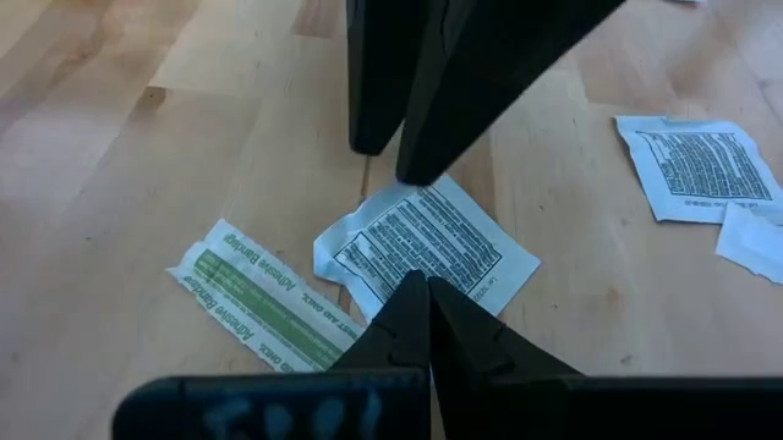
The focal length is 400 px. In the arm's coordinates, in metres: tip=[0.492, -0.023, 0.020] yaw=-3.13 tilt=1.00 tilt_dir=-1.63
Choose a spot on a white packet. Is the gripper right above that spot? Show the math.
White packet: at (417, 227)
Going straight down, the gripper lands at: (429, 298)
Gap right in the picture ~ -0.003 m
Gap up in the picture ~ 0.023 m
Picture right, in the arm's axes = (cos(yaw), sin(yaw)) = (cos(-3.13), sin(-3.13)) = (-1.000, -0.012)
Picture up, in the arm's axes = (-sin(yaw), cos(yaw)) = (0.012, -1.000)
Move = gap right * picture right + gap up * picture up = -0.003 * (-1.000, -0.012) + 0.023 * (0.012, -1.000) = (0.003, -0.023) m
New position = tip + move = (0.492, -0.023) + (0.003, -0.023) = (0.495, -0.046) m
Length of the move = sqrt(0.003**2 + (-0.023)**2) = 0.023 m
Lined up (within 0.02 m)? 0.023 >= 0.02, so no
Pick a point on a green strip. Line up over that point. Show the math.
Green strip: at (229, 279)
Going straight down, the gripper lands at: (429, 298)
Gap right in the picture ~ -0.056 m
Gap up in the picture ~ 0.003 m
Picture right, in the arm's axes = (cos(yaw), sin(yaw)) = (cos(-3.13), sin(-3.13)) = (-1.000, -0.012)
Picture up, in the arm's axes = (-sin(yaw), cos(yaw)) = (0.012, -1.000)
Move = gap right * picture right + gap up * picture up = -0.056 * (-1.000, -0.012) + 0.003 * (0.012, -1.000) = (0.056, -0.002) m
New position = tip + move = (0.492, -0.023) + (0.056, -0.002) = (0.548, -0.025) m
Length of the move = sqrt(0.056**2 + (-0.002)**2) = 0.056 m
Lined up already (within 0.02 m)? 0.056 >= 0.02, so no
